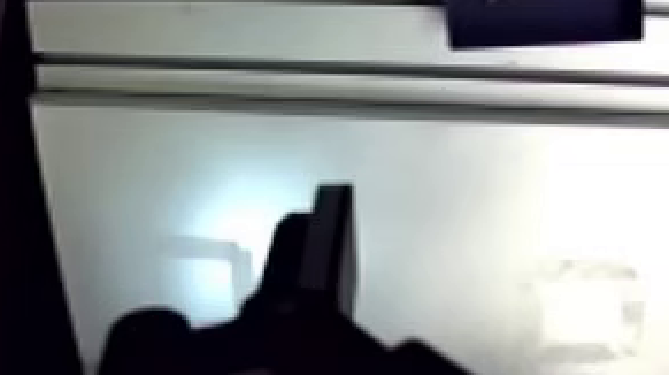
how far away is the spot at <233, 139> from the camera in this shot
62.0 centimetres
Next, the distance between the spot at <109, 233> and the spot at <77, 288>.
6.8 centimetres
depth of the spot at <295, 291>
13.1 centimetres
How far away does the spot at <109, 233> sit from the point where this was shot?
67.4 centimetres
